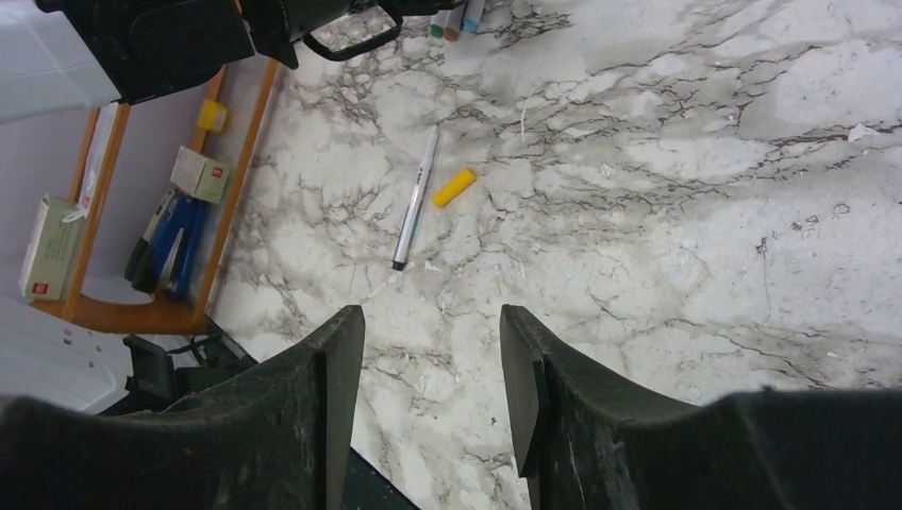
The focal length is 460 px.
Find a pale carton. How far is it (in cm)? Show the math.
Pixel: (48, 244)
Endpoints: (36, 299), (65, 200)
Size in pixels = √((65 - 36)² + (299 - 200)²) = 103 px
Physical size ≈ 11.7 cm
Distance from the camera = focal length · physical size / size in pixels = 460 · 11.7 / 103 = 52.3 cm
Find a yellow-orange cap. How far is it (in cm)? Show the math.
Pixel: (454, 188)
Endpoints: (435, 205), (473, 171)
Size in pixels = √((473 - 435)² + (205 - 171)²) = 51 px
Physical size ≈ 4.2 cm
Distance from the camera = focal length · physical size / size in pixels = 460 · 4.2 / 51 = 37.9 cm
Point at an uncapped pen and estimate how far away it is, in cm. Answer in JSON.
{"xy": [415, 202], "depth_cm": 39.0}
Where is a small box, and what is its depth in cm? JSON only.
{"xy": [198, 173], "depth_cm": 60.9}
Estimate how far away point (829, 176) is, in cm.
22.1
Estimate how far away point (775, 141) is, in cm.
23.7
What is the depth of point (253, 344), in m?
0.54
